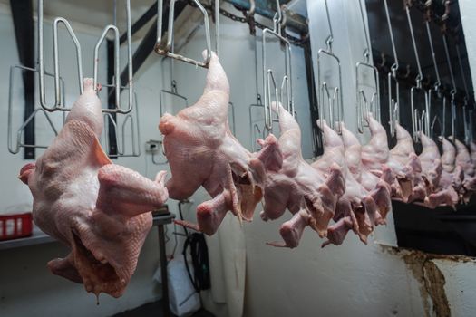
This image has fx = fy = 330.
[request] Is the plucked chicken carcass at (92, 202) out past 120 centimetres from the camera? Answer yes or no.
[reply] no
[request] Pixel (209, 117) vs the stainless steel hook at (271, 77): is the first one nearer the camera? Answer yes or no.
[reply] yes
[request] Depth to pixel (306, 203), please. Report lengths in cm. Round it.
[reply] 74
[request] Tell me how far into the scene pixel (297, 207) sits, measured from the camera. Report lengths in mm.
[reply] 741
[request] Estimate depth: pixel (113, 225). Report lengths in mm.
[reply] 504
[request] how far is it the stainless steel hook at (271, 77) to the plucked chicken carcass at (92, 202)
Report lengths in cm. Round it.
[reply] 58
